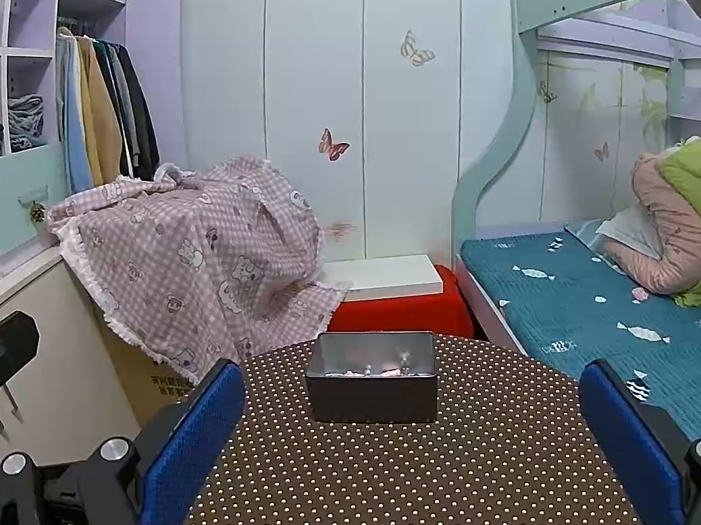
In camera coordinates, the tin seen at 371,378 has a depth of 42.0 cm.
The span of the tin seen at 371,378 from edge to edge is 14.1 cm.
